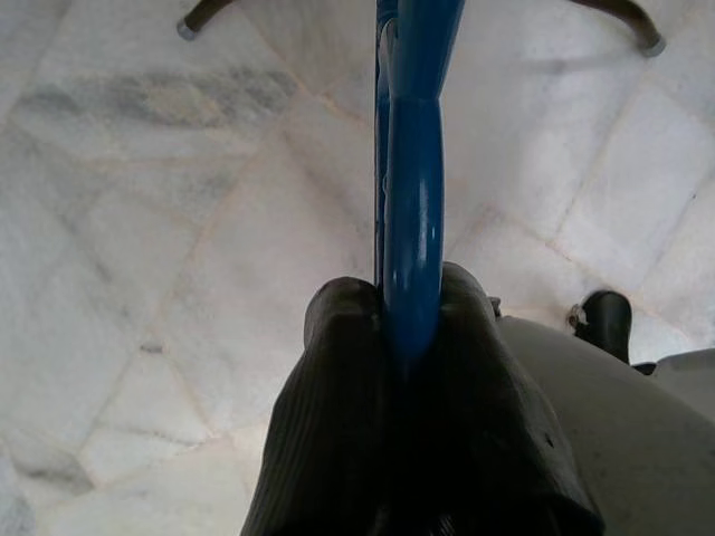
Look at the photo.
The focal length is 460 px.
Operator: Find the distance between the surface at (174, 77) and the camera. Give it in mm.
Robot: The surface at (174, 77) sits 622mm from the camera.
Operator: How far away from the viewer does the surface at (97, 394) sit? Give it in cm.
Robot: Measured from the camera, the surface at (97, 394) is 66cm away.
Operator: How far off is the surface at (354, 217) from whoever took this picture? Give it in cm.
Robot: In this image, the depth of the surface at (354, 217) is roughly 63cm.
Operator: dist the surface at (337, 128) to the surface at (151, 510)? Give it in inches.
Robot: Between the surface at (337, 128) and the surface at (151, 510), the distance is 25in.
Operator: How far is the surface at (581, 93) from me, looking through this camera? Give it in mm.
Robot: Along the camera's viewing axis, the surface at (581, 93) is 610mm out.
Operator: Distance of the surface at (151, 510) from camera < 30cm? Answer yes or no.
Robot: no
